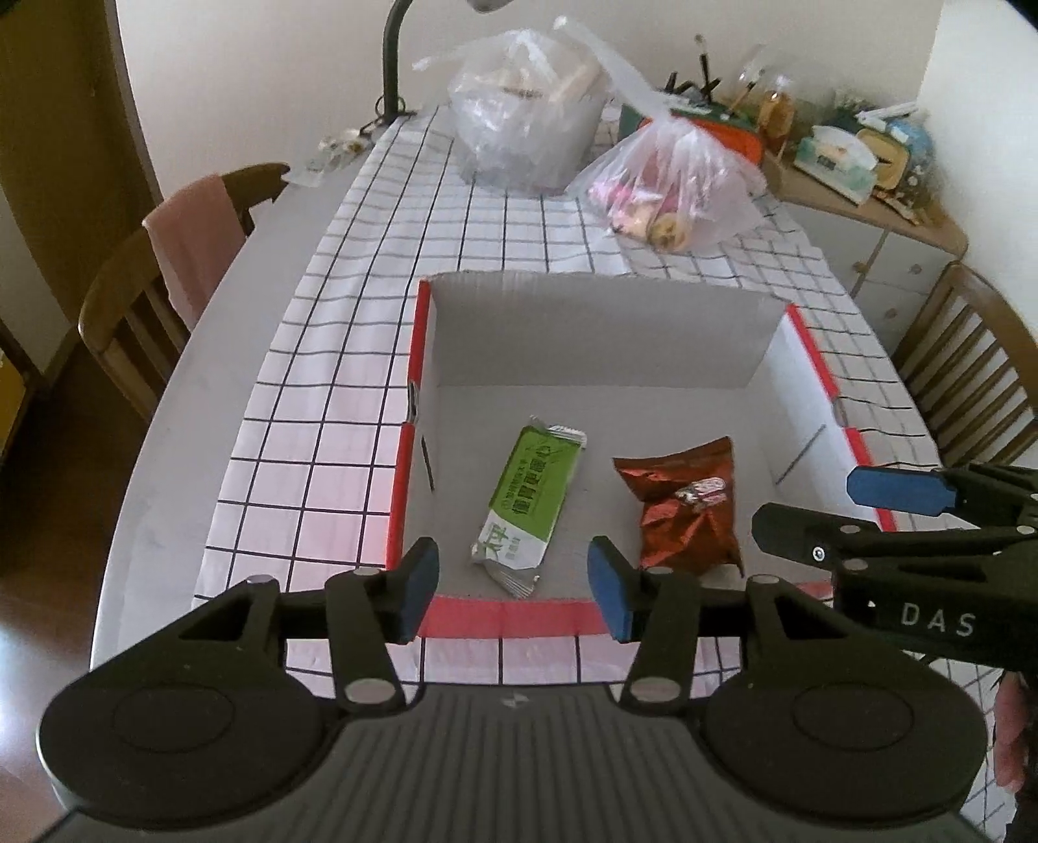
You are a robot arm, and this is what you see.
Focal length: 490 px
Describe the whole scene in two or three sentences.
A black gripper reaches toward an open cardboard box holding two wrapped items, one green and white and the other shiny reddish-brown. The box sits on a table with a white and black grid-patterned cloth, with filled plastic bags toward the far end. Wooden chairs stand on both sides, and a cabinet covered with assorted items is in the back corner.
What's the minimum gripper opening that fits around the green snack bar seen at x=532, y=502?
45 mm
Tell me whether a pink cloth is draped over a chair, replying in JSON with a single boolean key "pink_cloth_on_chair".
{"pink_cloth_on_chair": true}
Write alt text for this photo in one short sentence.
A black gripper in front of an open box with two wrapped packets on a checked tablecloth.
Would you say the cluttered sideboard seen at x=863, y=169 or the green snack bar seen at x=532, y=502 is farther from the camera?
the cluttered sideboard
